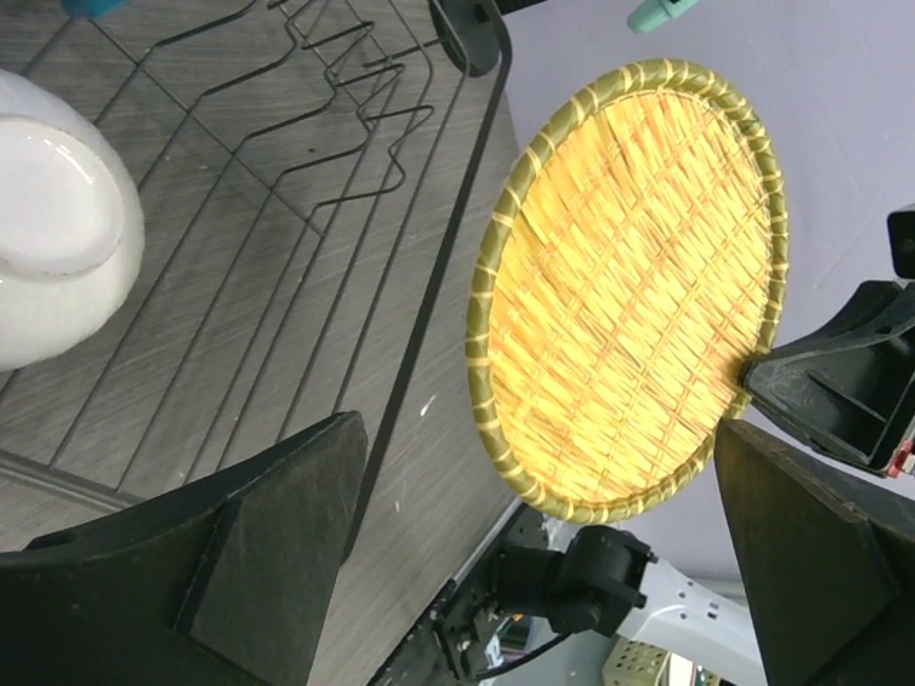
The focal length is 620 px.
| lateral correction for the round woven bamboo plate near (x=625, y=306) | Right |
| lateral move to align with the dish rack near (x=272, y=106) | Left by 7.0 inches |
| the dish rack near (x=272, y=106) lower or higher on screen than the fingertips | Higher |
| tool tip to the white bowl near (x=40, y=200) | 7.5 inches |
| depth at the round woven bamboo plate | 9.4 inches |
